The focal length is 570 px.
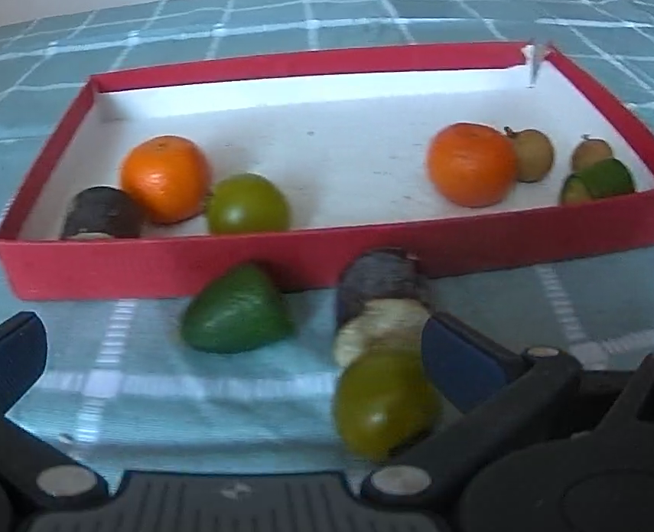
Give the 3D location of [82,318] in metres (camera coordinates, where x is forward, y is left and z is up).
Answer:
(0.217, 0.098, -0.023)

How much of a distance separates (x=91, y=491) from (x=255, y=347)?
0.458ft

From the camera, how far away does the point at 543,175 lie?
0.899 ft

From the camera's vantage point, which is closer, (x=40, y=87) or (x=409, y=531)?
(x=409, y=531)

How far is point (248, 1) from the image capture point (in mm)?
612

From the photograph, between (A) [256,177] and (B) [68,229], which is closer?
(B) [68,229]

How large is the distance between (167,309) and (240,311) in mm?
46

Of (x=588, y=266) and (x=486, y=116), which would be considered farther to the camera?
(x=486, y=116)

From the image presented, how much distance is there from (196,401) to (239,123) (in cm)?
20.4

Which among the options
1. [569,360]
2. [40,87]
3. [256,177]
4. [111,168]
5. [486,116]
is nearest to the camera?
[569,360]

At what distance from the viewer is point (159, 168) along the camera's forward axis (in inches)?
9.62

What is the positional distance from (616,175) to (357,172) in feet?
0.437

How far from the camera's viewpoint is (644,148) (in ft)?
0.875

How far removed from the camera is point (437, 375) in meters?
0.135

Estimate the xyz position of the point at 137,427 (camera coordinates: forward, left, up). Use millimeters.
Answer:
(179, 61, -56)

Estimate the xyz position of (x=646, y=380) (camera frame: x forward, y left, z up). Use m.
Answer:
(0.091, -0.058, -0.022)

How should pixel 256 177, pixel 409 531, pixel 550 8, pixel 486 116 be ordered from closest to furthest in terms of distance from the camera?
pixel 409 531
pixel 256 177
pixel 486 116
pixel 550 8

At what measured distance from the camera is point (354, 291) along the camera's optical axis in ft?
0.607

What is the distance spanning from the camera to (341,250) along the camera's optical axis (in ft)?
0.693

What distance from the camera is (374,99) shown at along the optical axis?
36.5 centimetres

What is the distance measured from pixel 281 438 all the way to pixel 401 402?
1.88 inches

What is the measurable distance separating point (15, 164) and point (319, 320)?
236mm

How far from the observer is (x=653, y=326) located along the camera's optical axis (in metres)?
0.205
